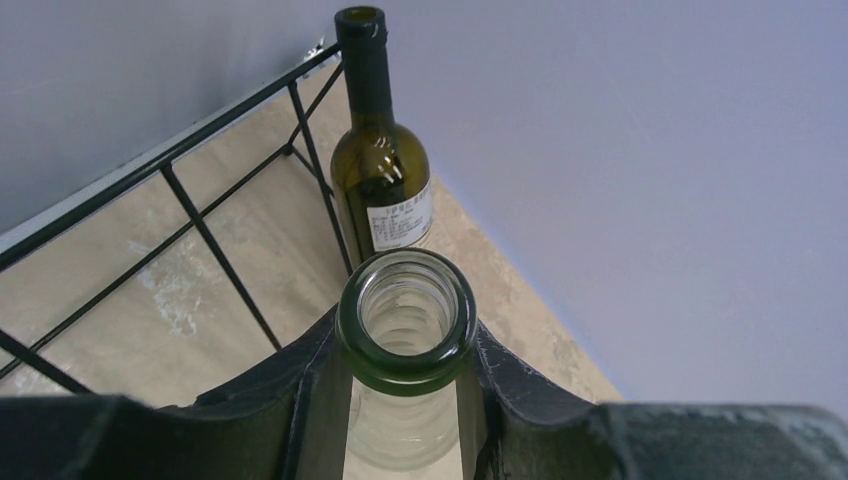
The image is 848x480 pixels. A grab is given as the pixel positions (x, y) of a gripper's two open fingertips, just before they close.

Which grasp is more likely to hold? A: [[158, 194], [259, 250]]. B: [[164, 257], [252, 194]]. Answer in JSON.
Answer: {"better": "A", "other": "slips"}

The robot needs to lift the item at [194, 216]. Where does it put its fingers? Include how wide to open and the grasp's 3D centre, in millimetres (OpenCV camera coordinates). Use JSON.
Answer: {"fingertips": [[182, 194], [253, 256]], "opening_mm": 58, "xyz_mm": [-138, -10, 283]}

